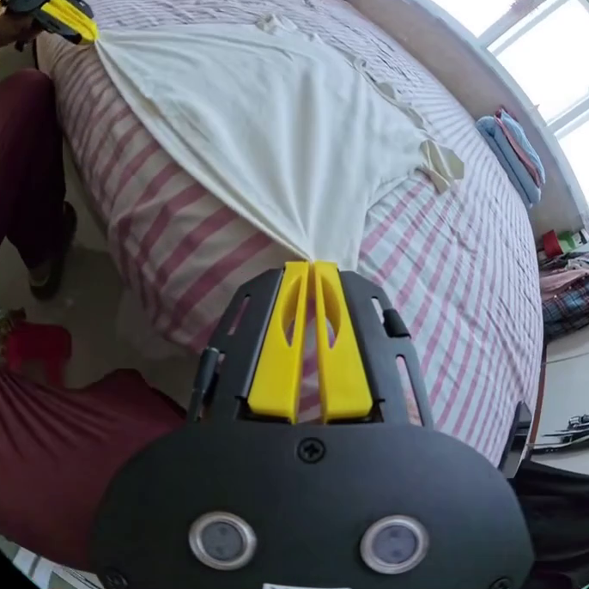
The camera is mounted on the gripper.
The depth at the point at 367,78 is four hundred fifty-one millimetres.
Checking the point at 106,166 against the point at 470,412, the one with less depth is the point at 106,166.
In this image, the depth of the point at 508,286 is roughly four hundred thirty-three millimetres.
